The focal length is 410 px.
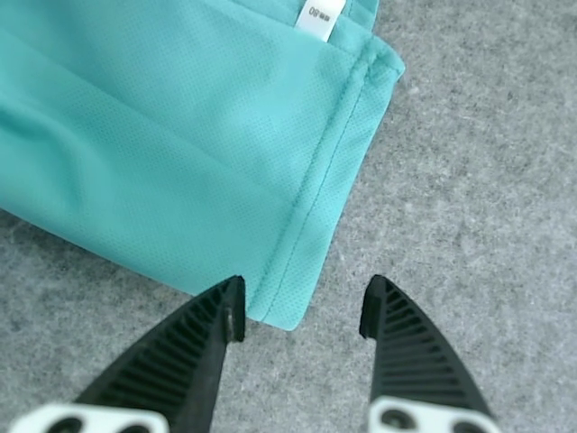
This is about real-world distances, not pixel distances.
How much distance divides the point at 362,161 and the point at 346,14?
0.06m

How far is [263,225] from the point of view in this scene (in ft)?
0.55

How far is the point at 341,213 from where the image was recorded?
17.4cm

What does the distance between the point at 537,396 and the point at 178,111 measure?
197mm

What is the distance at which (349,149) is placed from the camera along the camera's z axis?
17.4 centimetres

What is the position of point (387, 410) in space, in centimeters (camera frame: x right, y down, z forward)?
(1.7, 3.6, 7.5)

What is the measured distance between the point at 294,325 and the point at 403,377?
3.40 inches

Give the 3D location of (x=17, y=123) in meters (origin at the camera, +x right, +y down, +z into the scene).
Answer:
(-0.108, -0.036, 0.158)

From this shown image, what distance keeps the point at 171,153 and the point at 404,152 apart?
10.1 centimetres

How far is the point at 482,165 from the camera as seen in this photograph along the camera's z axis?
0.18 m

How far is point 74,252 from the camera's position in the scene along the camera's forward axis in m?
0.16

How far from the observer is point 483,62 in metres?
0.19

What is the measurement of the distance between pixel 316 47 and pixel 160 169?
84 mm

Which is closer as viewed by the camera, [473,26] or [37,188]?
[37,188]

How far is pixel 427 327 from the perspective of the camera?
0.10m

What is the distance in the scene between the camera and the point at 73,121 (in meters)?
0.16

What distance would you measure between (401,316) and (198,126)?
0.11m

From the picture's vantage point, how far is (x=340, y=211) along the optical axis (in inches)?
6.81

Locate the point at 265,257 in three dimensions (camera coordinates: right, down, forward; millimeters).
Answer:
(-12, 17, 167)
